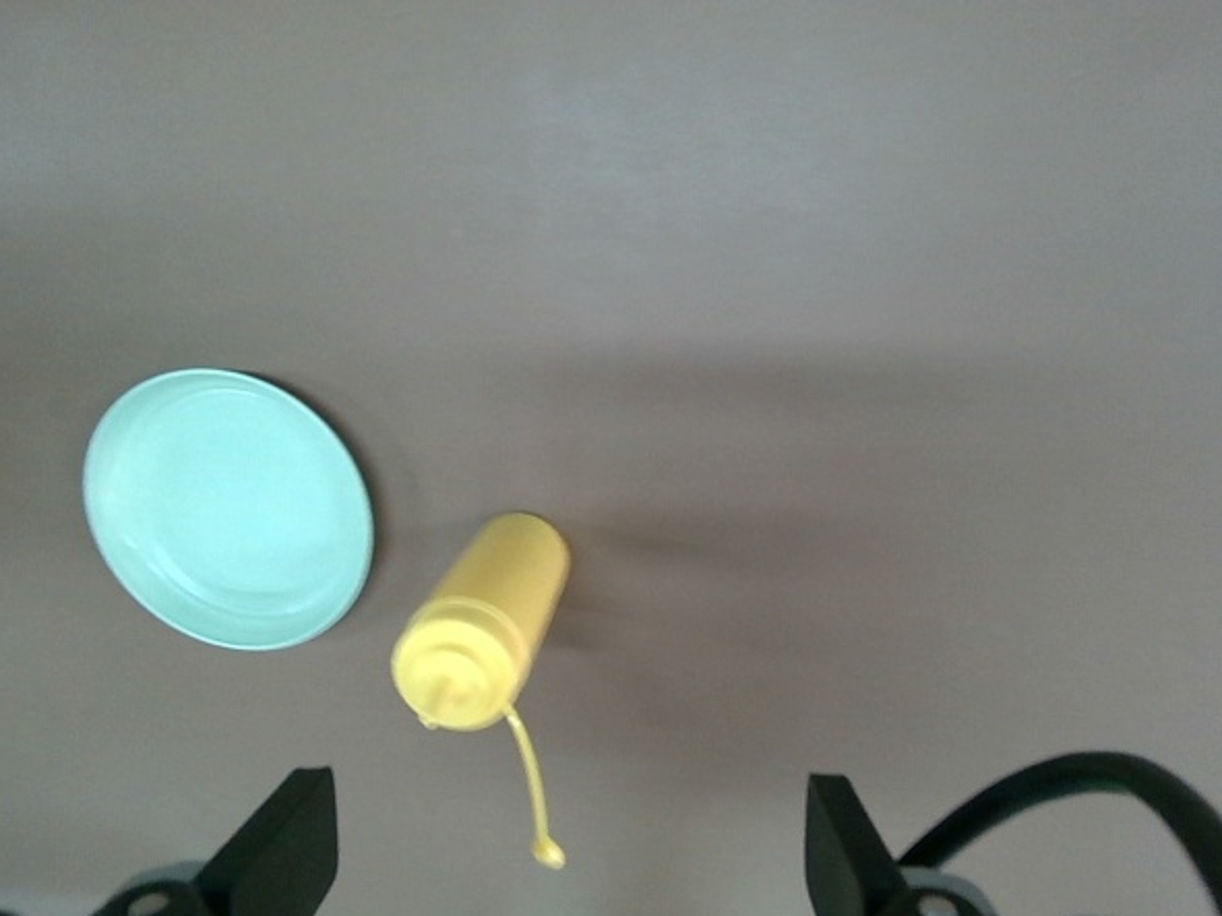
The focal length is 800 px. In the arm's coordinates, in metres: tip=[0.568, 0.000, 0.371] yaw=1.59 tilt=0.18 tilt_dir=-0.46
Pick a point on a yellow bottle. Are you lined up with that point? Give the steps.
Yellow bottle: pixel (482, 619)
Spot straight below the gripper: (656, 437)
Error right in the image ≈ -0.080 m
Error up in the image ≈ -0.062 m
Image right, in the arm's axes = (cos(yaw), sin(yaw)) = (cos(1.59), sin(1.59)) = (-0.019, 1.000)
Image up, in the arm's axes = (-sin(yaw), cos(yaw)) = (-1.000, -0.019)
Move = error right * image right + error up * image up = -0.080 * (-0.019, 1.000) + (-0.062) * (-1.000, -0.019) = (0.064, -0.079) m
Goal = tip + move = (0.568, 0.000) + (0.064, -0.079) = (0.632, -0.079) m
Length of the move = sqrt(0.064^2 + (-0.079)^2) = 0.102 m
Lined up (within 0.02 m)? 0.102 >= 0.02, so no
